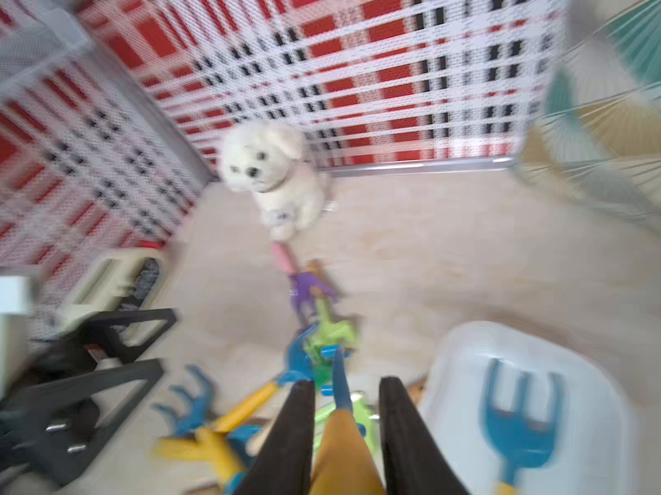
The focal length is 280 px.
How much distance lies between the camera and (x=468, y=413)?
0.325 metres

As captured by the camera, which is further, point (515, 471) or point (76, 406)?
point (515, 471)

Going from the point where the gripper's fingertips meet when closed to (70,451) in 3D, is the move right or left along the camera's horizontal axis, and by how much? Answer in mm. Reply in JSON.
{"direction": "left", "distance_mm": 187}

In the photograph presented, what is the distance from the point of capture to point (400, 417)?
2.63 inches

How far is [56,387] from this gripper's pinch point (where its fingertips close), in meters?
0.224

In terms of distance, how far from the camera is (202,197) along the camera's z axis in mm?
930

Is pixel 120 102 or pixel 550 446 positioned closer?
pixel 550 446

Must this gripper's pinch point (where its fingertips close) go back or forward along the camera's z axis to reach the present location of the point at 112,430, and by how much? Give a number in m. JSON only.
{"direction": "forward", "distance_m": 0.127}

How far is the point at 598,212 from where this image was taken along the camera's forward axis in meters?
0.396

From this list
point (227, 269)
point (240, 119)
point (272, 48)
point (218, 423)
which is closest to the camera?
point (218, 423)

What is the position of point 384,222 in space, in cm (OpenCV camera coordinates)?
(10.9, -4.7, 54.2)

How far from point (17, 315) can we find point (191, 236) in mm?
568

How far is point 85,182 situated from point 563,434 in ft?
3.141

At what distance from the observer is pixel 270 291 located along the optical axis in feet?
1.819

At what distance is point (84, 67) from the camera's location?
2.131 feet

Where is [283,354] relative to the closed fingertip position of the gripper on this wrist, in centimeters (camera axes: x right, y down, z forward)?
(-8.2, 11.6, 37.2)

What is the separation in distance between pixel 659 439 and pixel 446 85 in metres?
0.529

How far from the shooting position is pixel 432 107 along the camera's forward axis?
54.2 cm

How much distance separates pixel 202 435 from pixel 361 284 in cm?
31.3

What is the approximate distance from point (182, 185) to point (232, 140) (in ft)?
1.606

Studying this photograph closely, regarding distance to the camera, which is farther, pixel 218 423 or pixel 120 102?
pixel 120 102

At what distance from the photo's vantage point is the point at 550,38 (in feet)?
1.303

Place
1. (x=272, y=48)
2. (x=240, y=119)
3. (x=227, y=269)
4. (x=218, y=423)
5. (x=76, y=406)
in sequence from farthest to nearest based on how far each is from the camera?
1. (x=240, y=119)
2. (x=227, y=269)
3. (x=272, y=48)
4. (x=218, y=423)
5. (x=76, y=406)

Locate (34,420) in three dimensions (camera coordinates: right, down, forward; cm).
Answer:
(-19.3, 10.6, 19.4)

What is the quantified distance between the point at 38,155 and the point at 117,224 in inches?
7.46

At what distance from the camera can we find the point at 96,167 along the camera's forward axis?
685mm

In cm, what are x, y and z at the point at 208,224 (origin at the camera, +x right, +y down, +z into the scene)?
(-32.8, -5.9, 77.2)
